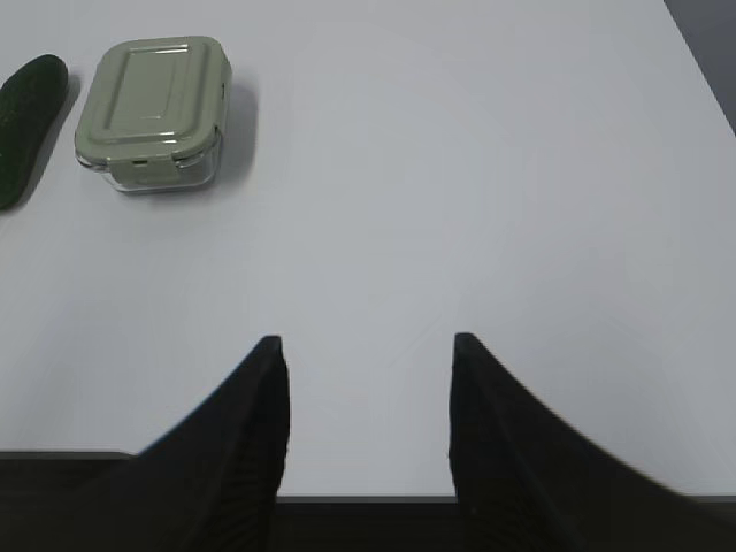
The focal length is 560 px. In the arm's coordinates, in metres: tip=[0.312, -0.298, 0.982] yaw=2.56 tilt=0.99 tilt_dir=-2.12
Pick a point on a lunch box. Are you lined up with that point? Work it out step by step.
Lunch box: at (153, 109)
Going straight down, the gripper lands at: (377, 514)
Error right in the image ≈ -0.157 m
Error up in the image ≈ 0.272 m
Image right, in the arm's axes = (cos(yaw), sin(yaw)) = (cos(2.56), sin(2.56)) = (-0.836, 0.549)
Image up, in the arm's axes = (-sin(yaw), cos(yaw)) = (-0.549, -0.836)
Move = error right × image right + error up × image up = -0.157 × (-0.836, 0.549) + 0.272 × (-0.549, -0.836) = (-0.018, -0.314) m
Target = tip + move = (0.312, -0.298) + (-0.018, -0.314) = (0.294, -0.612) m
Length of the move = √((-0.018)² + (-0.314)²) = 0.315 m
Lined up (within 0.02 m)? 0.315 ≥ 0.02, so no
